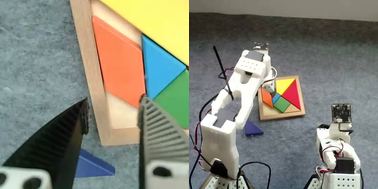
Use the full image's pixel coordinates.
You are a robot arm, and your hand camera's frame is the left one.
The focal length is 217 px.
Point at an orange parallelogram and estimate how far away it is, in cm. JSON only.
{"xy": [120, 66], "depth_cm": 13.5}
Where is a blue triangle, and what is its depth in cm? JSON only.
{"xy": [161, 66], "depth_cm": 13.2}
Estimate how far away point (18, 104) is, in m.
0.16
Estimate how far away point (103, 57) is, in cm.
13.3
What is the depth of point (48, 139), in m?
0.10
